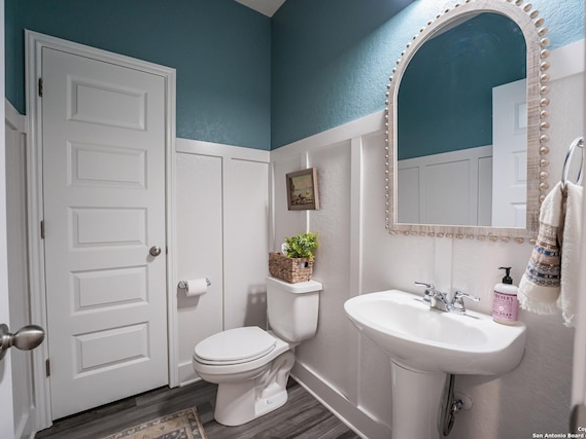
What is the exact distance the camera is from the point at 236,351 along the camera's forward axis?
4.96 feet

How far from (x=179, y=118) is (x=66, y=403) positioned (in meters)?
1.88

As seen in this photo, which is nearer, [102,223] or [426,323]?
[426,323]

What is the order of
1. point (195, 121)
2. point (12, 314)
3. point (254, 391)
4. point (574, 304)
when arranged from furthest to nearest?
1. point (195, 121)
2. point (254, 391)
3. point (12, 314)
4. point (574, 304)

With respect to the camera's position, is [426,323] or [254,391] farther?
[254,391]

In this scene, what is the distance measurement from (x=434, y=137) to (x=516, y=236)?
0.53 metres

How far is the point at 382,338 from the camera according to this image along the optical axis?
2.99 ft

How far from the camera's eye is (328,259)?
174cm

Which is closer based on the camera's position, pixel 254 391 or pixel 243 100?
pixel 254 391

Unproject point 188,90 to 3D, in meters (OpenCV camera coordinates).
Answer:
(-0.74, -0.91, 1.92)

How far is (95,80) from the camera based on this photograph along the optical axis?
1603 millimetres

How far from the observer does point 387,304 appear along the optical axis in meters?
1.21

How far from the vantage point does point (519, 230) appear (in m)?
0.93

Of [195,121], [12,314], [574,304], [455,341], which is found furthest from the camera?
[195,121]

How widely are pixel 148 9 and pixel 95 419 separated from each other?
2.55 meters

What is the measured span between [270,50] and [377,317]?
223 centimetres

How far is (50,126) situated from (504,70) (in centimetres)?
216

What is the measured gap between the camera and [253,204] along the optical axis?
2.21 meters

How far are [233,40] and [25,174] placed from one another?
164 centimetres

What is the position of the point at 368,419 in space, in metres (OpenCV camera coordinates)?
(0.40, 1.08, 1.45)

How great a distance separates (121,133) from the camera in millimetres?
1674

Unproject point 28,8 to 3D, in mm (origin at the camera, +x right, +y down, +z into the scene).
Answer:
(-1407, -1122, 1432)

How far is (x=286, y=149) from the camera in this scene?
2058 millimetres
